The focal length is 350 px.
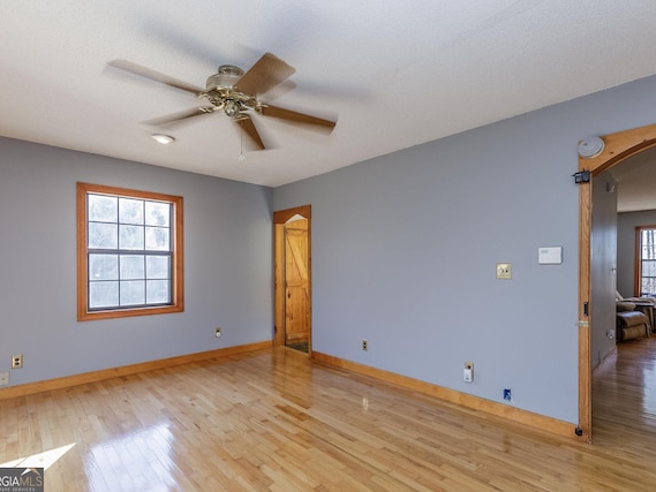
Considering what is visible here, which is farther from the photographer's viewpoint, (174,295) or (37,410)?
(174,295)

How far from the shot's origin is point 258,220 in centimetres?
566

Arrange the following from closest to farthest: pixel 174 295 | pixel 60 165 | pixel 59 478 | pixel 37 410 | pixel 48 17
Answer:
1. pixel 48 17
2. pixel 59 478
3. pixel 37 410
4. pixel 60 165
5. pixel 174 295

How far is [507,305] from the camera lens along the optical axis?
9.91 ft

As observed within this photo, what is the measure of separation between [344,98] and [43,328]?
12.8 ft

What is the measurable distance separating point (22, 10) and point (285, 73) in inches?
52.7

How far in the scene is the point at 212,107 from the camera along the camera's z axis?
2271 millimetres

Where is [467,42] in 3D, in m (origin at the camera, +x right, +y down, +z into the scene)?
(0.80, -1.16, 1.97)

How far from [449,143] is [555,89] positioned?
1.06 m

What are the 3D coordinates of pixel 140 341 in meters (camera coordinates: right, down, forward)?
(-2.33, 1.19, 4.46)

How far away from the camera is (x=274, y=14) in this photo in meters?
1.78

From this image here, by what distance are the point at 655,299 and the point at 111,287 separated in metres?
10.3

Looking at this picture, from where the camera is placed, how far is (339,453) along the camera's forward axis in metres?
2.49

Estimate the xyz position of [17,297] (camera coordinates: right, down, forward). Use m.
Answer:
(-3.17, 0.53, 3.70)

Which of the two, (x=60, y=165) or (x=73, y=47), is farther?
(x=60, y=165)

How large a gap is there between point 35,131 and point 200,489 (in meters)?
3.55

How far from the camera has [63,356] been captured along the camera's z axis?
3942 millimetres

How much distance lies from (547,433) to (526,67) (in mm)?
2697

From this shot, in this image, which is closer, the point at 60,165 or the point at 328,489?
the point at 328,489

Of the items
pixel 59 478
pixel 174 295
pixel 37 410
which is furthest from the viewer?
pixel 174 295

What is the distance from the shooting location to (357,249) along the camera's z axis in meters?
4.42

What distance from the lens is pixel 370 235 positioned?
425 cm

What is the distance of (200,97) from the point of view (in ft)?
6.90
